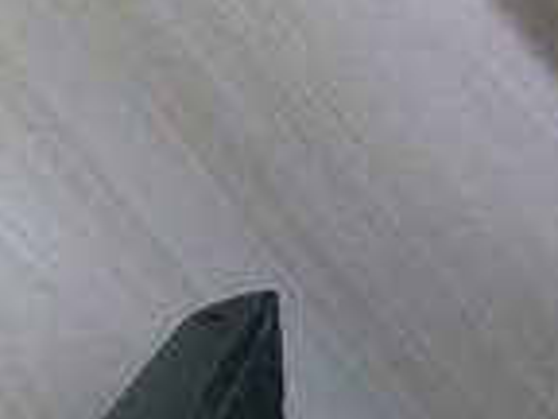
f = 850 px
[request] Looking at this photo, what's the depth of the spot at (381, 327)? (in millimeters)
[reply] Its depth is about 182 mm.
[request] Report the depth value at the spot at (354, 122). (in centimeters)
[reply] Estimated at 18.4 cm.
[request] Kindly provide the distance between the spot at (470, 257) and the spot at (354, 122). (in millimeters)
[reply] It comes to 38 mm.
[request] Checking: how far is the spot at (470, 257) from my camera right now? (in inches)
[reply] 6.9 in from the camera.
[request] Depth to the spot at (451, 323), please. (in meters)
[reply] About 0.177 m.
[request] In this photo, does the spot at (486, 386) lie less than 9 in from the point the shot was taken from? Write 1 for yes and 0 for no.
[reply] 1
